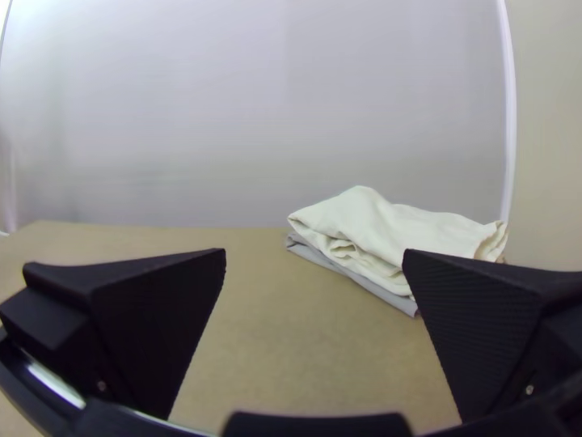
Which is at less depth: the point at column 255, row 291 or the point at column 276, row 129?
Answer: point at column 255, row 291
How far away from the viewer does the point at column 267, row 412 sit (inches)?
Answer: 7.3
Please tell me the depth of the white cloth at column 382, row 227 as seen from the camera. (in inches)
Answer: 13.4
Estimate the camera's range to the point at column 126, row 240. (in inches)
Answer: 20.9
